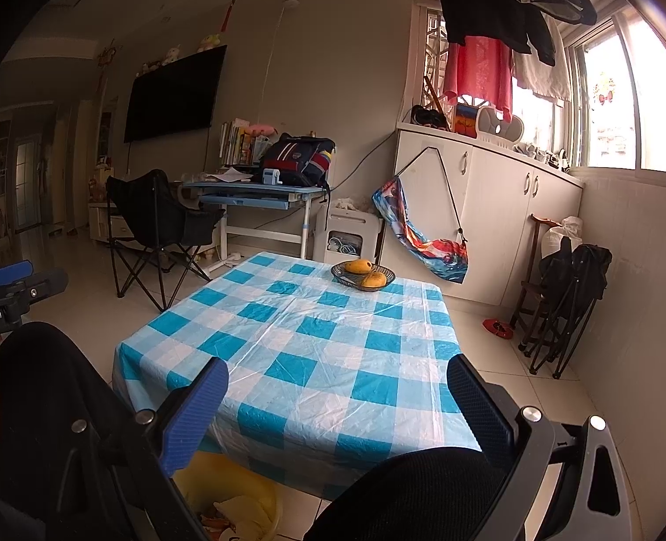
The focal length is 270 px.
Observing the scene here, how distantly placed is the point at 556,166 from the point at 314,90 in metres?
1.63

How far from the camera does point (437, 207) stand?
4.326ft

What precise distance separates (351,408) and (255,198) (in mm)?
1233

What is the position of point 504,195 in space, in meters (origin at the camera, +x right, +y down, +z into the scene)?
(0.919, -0.416, 1.209)

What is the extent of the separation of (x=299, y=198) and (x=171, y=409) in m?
1.32

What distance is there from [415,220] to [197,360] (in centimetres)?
128.5

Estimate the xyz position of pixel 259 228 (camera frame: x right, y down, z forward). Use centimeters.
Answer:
(-50.3, -28.8, 179.5)

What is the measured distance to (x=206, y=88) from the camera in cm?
151.9

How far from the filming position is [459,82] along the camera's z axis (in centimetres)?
104.5

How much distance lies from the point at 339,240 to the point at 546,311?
46.78 inches

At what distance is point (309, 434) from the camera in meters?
0.23

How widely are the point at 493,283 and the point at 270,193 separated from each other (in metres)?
1.34

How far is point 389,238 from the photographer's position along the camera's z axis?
1.43 metres

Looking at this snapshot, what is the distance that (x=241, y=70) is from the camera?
147.3 centimetres

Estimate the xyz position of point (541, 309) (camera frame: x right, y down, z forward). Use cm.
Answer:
(102.8, 17.6, 103.5)

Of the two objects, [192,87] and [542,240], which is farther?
[192,87]

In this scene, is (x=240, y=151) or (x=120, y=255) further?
(x=240, y=151)

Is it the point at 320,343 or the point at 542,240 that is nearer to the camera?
the point at 320,343

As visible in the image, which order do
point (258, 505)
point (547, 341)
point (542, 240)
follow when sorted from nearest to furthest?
point (258, 505) < point (547, 341) < point (542, 240)

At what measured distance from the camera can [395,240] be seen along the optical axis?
4.681ft

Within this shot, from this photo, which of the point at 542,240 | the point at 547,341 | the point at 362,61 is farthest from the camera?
the point at 362,61

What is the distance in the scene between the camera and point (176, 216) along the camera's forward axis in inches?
40.72

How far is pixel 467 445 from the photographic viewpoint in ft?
0.70
